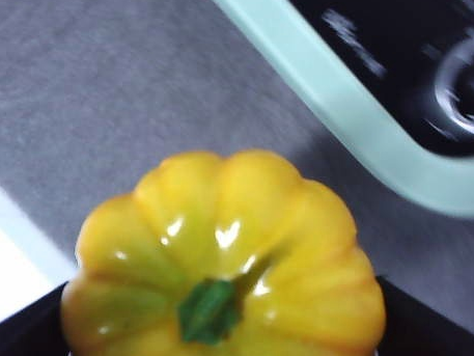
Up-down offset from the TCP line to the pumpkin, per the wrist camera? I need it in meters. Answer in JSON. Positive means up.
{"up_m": 0.020}
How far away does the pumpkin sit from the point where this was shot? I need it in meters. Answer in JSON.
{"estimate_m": 0.091}
